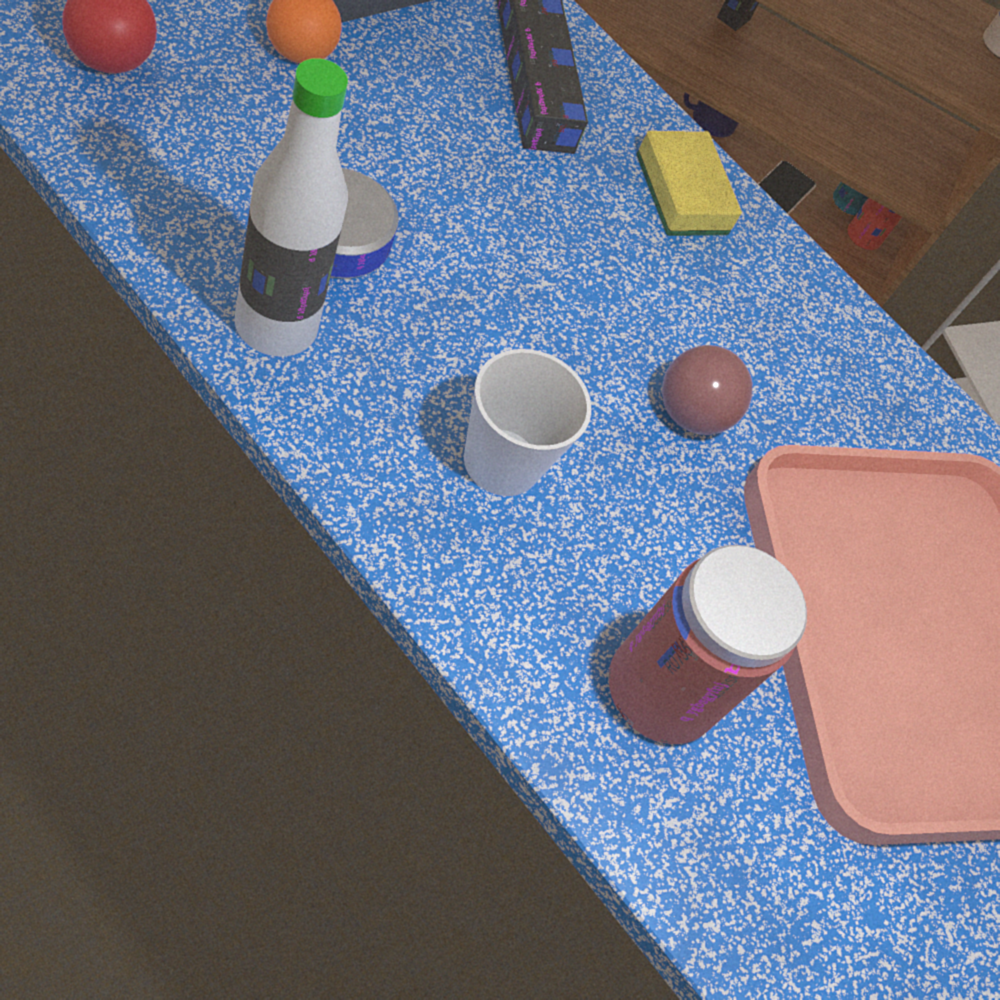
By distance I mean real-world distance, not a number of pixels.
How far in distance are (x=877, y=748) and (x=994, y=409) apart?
1441 millimetres

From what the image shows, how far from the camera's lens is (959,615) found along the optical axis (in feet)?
3.128

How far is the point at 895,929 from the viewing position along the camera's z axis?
2.684ft

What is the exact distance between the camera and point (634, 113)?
3.755 feet

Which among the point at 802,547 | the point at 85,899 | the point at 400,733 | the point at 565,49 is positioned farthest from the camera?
the point at 400,733

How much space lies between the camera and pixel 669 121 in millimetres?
1151

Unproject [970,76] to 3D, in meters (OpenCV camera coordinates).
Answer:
(0.696, -0.627, 1.903)

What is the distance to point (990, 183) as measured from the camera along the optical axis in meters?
2.776

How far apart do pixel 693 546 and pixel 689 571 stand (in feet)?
0.541

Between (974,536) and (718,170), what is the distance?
14.56 inches

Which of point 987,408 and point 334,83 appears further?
point 987,408

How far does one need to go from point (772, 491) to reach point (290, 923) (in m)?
0.987

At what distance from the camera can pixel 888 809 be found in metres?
0.856

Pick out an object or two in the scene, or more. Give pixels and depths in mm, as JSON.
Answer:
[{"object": "bottle", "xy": [295, 219], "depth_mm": 797}, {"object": "ball", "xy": [707, 389], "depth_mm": 926}]

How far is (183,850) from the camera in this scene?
165.0 cm

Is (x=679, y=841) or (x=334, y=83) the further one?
(x=679, y=841)

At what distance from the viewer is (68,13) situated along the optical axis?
0.963 m

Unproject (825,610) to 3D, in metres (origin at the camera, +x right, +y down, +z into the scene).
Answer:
(0.234, 0.079, 0.924)
